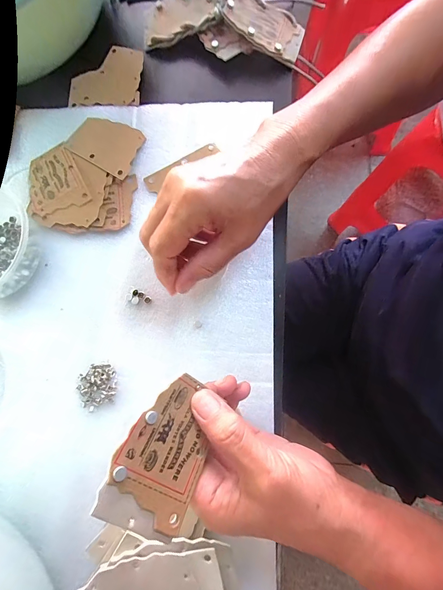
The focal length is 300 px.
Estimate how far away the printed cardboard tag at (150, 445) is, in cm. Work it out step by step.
Edges: (185, 373), (162, 534)
True size ≈ 9.7 cm
Apparent size = sqrt((185 - 162)^2 + (534 - 373)^2) = 163 px
Distance from the camera = focal length * true size / apparent size = 300 * 9.7 / 163 = 17.9 cm
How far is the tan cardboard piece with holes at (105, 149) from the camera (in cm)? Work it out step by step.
Edges: (69, 136), (130, 171)
True size ≈ 7.1 cm
Apparent size = sqrt((130 - 69)^2 + (171 - 136)^2) = 70 px
Distance from the camera = focal length * true size / apparent size = 300 * 7.1 / 70 = 30.4 cm
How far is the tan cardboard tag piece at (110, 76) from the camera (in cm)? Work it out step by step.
Edges: (71, 79), (140, 79)
True size ≈ 7.7 cm
Apparent size = 140 - 71 = 69 px
Distance from the camera = focal length * true size / apparent size = 300 * 7.7 / 69 = 33.5 cm
